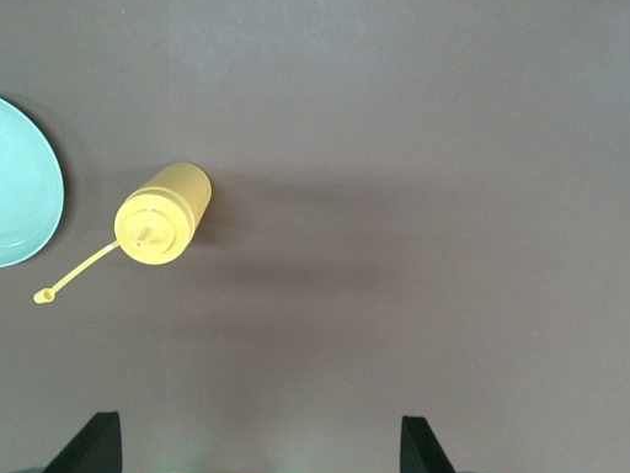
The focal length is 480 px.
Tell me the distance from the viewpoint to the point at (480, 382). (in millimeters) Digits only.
650
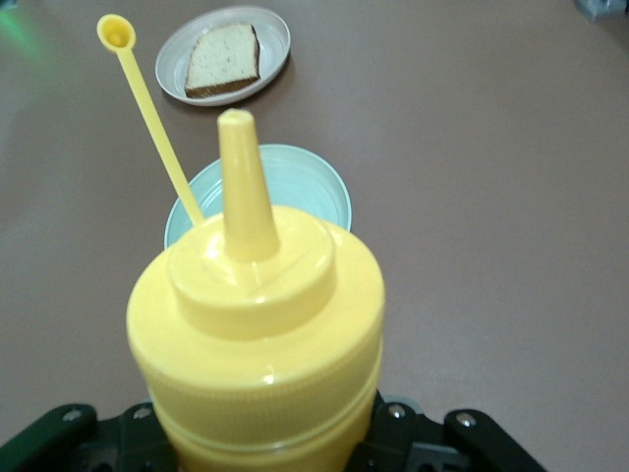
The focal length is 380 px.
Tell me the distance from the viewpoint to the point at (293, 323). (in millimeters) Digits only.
78
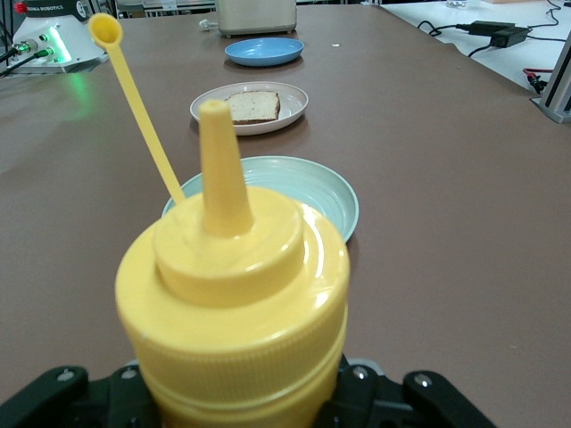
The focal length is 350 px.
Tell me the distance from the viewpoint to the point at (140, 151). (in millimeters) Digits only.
512
